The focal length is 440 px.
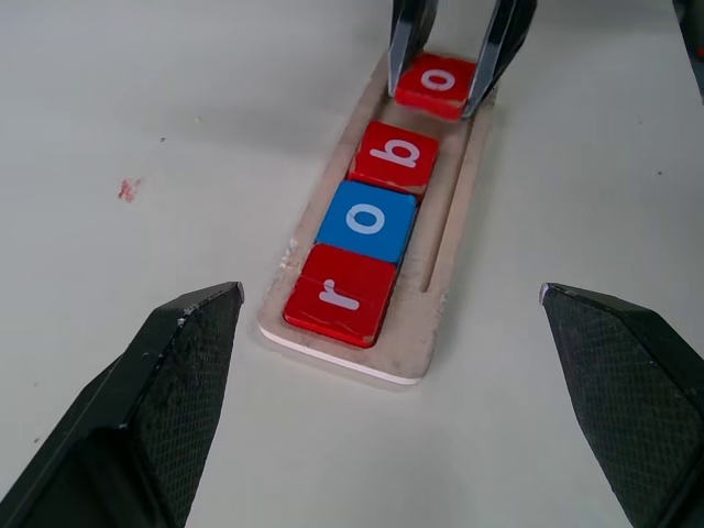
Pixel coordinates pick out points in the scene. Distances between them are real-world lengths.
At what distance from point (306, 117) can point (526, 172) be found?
0.098 m

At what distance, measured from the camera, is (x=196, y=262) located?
15.3cm

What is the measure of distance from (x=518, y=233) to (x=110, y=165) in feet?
0.537

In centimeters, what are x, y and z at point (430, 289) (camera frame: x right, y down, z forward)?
(2.6, 0.8, 15.1)

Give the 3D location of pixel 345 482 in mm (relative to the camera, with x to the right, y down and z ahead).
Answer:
(-2, 63, 125)

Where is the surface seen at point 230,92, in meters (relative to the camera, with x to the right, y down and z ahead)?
(-0.056, -0.078, 0.196)

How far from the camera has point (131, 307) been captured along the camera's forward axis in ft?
0.470

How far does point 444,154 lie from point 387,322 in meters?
0.081

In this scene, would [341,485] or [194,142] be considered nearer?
[341,485]

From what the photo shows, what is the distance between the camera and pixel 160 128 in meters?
0.183

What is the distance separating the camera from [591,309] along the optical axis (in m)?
0.082

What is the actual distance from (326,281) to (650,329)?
9.3cm

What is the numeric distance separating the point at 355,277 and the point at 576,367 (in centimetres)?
7.5

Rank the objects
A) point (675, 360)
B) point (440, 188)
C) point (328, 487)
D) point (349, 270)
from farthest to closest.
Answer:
point (440, 188)
point (349, 270)
point (328, 487)
point (675, 360)

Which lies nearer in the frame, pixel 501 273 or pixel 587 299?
pixel 587 299

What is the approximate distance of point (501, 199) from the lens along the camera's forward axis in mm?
178

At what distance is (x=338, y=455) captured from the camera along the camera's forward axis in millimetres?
128

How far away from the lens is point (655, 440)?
6.5 centimetres

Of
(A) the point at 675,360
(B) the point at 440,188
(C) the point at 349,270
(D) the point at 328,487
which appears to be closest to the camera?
(A) the point at 675,360

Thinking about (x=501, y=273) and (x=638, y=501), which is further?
(x=501, y=273)

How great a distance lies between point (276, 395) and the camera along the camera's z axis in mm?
134

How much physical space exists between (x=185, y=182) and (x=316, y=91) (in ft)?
0.243

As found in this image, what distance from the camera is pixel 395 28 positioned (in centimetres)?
18.5
